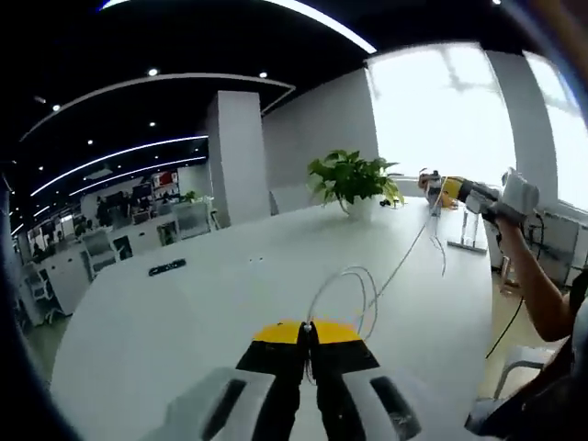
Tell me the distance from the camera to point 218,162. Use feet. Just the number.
8.1

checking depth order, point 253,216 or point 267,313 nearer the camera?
point 267,313

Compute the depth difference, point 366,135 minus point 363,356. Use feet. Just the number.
7.0

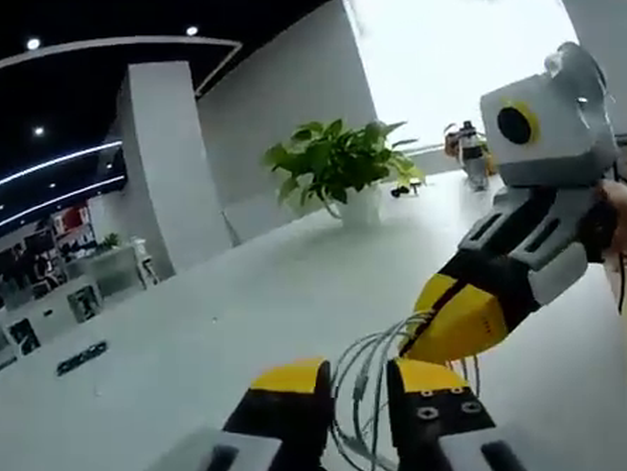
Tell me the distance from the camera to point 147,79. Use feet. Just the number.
7.3

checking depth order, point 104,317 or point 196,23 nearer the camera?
point 104,317

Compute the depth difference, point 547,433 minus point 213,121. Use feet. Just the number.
-11.1

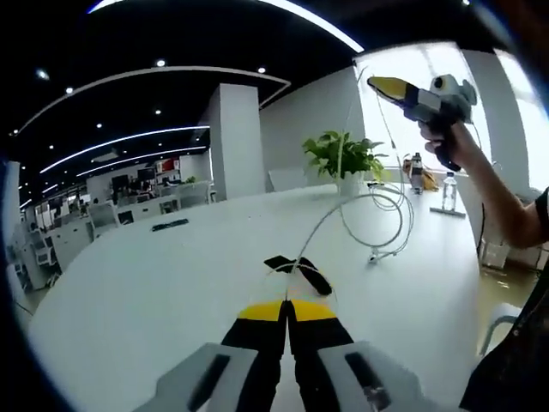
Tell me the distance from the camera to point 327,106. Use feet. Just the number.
8.0

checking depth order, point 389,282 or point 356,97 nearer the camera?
point 389,282

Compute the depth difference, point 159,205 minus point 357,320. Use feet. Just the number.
5.9

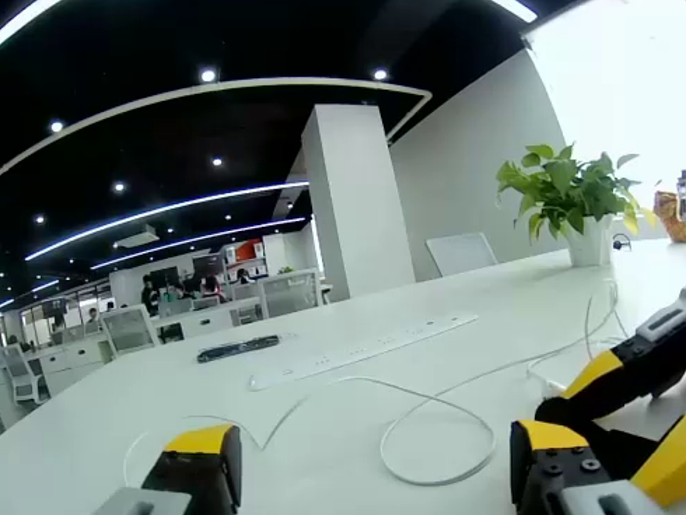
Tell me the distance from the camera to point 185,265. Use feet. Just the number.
16.6

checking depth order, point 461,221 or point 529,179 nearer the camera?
point 529,179

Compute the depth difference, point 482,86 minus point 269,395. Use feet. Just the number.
6.8

